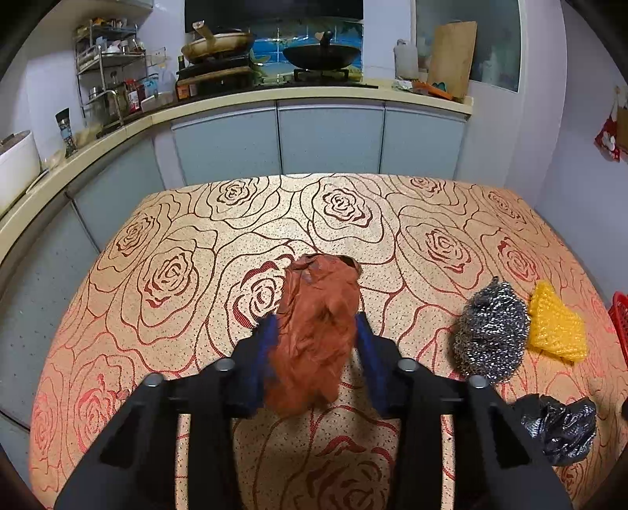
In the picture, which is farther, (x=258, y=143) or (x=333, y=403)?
(x=258, y=143)

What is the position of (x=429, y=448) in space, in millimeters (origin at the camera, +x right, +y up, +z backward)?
(29, -47, -41)

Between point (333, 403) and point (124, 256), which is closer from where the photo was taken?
point (333, 403)

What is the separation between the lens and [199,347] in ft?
0.473

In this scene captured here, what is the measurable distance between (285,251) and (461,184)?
0.294 meters

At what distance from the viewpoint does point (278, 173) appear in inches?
31.75

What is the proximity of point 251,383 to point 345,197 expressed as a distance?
24.6cm

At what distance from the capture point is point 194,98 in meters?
0.718

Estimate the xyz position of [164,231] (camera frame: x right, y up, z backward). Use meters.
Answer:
(-0.176, 0.035, -0.244)

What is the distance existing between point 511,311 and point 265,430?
16.0 cm

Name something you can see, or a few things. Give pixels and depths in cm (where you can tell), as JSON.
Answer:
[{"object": "rose-patterned table", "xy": [196, 243], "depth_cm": 22.5}, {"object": "crumpled brown plastic bag", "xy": [318, 325], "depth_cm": 10.8}, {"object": "steel wool scourer", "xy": [490, 329], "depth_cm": 10.6}, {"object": "crumpled black bag", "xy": [557, 427]}, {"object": "kitchen counter", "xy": [314, 93], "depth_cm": 63.4}, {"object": "yellow cloth", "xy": [555, 329]}]

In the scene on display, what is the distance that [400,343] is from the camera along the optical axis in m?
0.146

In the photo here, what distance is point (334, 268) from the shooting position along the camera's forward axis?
0.437 ft

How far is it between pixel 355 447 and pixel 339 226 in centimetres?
19.3

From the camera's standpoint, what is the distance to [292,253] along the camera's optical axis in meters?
0.210

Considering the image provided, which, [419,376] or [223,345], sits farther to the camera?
[223,345]

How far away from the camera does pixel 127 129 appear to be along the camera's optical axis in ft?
1.464

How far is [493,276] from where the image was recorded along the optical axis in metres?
0.183
